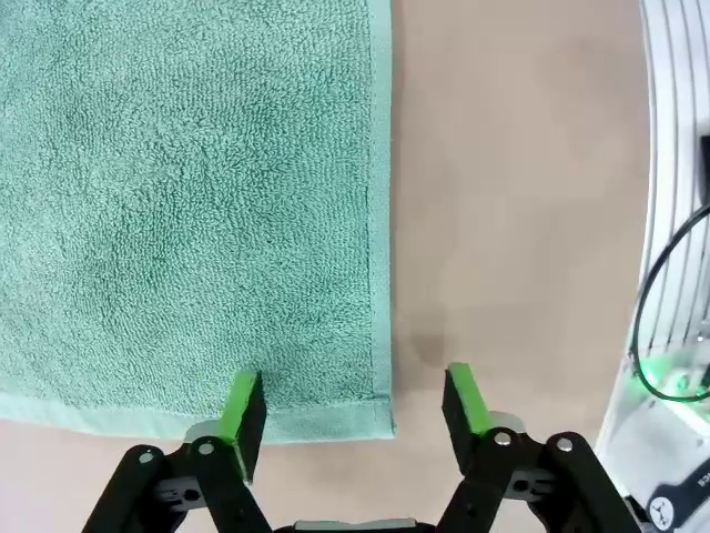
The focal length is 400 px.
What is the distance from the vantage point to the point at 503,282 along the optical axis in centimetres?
14.8

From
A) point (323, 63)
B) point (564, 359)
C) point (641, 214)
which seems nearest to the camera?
point (323, 63)

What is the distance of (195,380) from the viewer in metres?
0.157

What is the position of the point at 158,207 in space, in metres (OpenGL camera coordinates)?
(-0.070, 0.024, -0.132)

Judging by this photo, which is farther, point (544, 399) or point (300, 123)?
point (544, 399)

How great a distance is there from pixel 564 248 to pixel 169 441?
0.644 feet

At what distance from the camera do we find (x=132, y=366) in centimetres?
15.4

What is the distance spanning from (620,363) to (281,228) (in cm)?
17.1

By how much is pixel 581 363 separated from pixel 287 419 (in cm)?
13.6

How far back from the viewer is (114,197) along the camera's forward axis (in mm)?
130

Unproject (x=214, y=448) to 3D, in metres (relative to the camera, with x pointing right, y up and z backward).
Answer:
(-0.038, -0.047, -0.099)

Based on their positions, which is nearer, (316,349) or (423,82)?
(423,82)

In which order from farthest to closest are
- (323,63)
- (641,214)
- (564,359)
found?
(564,359)
(641,214)
(323,63)

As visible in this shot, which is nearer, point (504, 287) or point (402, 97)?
point (402, 97)

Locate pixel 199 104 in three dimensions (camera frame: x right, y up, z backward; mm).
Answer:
(-52, 57, -121)

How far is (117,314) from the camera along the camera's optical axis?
14.5 cm

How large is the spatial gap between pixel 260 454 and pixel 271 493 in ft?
0.097

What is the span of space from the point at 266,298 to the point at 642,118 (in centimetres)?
16.9

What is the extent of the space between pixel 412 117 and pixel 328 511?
0.191 metres

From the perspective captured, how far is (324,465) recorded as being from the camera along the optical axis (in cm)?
17.6

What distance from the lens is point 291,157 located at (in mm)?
129

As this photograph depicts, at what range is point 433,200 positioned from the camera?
0.136m

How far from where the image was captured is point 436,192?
135mm
